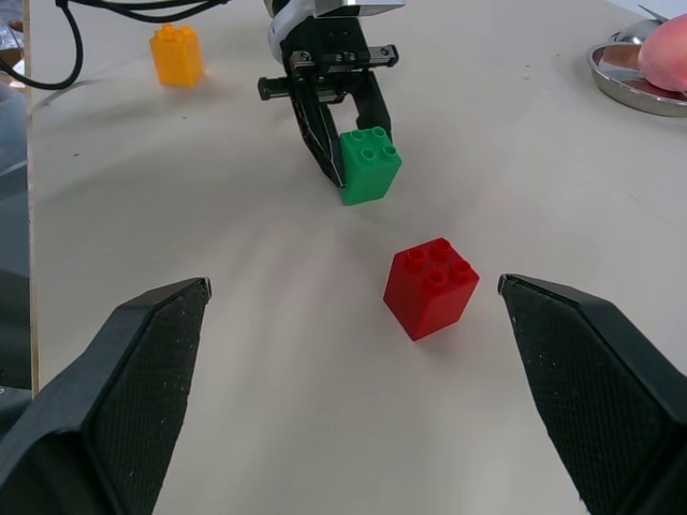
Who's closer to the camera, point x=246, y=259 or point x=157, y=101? It's point x=246, y=259.
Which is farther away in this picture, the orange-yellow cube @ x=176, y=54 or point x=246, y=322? The orange-yellow cube @ x=176, y=54 is farther.
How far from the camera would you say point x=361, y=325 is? The depth is 23.2cm.
